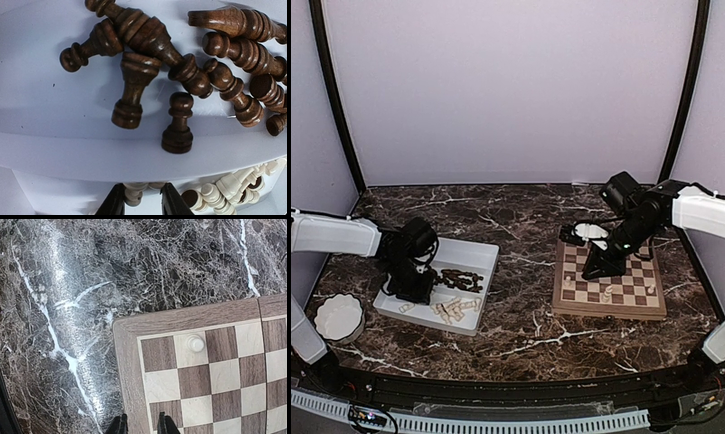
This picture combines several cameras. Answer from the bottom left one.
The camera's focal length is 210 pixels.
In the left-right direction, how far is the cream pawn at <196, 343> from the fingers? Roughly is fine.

right: 5 cm

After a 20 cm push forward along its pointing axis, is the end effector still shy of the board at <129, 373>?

no

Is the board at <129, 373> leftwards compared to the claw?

yes

